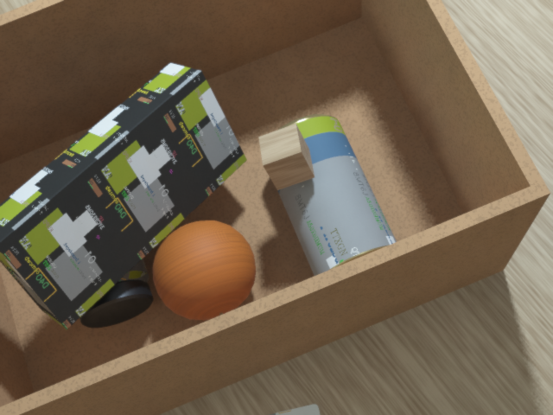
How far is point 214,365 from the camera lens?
53.2 cm

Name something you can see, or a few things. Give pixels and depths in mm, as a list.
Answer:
- box [117,193]: 555 mm

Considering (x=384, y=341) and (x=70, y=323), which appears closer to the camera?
(x=70, y=323)

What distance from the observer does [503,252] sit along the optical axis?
1.841ft

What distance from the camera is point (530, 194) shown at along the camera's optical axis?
1.525 feet

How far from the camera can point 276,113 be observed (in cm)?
68.5

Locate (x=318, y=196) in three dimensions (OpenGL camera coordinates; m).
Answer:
(0.030, 0.008, -0.587)

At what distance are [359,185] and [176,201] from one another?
0.441 feet

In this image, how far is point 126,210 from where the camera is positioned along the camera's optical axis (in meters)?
0.564

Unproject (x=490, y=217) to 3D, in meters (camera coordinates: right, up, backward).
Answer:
(0.123, -0.006, -0.463)

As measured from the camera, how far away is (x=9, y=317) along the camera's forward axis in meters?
0.639

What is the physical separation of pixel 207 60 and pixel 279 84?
0.065 meters

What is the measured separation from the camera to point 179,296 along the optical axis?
0.574 metres

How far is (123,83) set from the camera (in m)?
0.659

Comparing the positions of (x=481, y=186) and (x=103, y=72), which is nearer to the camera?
(x=481, y=186)

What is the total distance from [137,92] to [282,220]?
0.514 feet

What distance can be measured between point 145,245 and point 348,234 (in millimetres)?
146

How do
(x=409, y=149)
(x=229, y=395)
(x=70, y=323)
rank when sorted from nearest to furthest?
1. (x=70, y=323)
2. (x=229, y=395)
3. (x=409, y=149)
